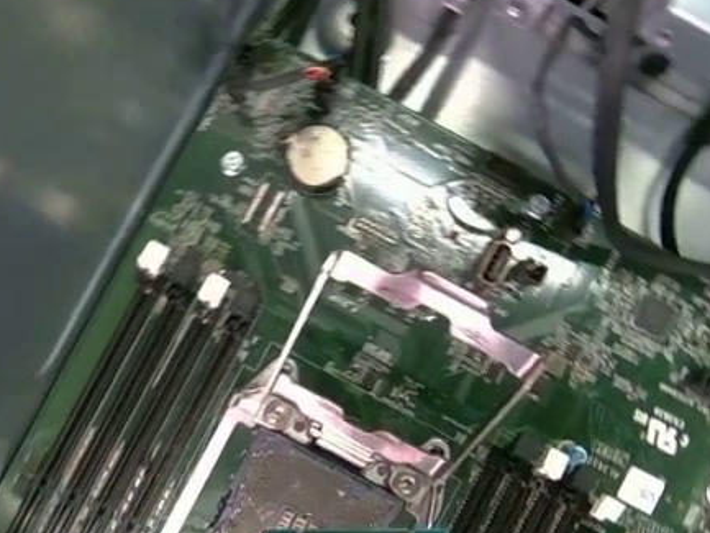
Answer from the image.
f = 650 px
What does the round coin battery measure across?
2.1 centimetres
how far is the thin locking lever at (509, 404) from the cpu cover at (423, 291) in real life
4.6 centimetres
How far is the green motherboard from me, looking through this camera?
21.4 centimetres
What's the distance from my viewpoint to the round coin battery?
20.6 centimetres
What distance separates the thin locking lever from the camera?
21.1 centimetres
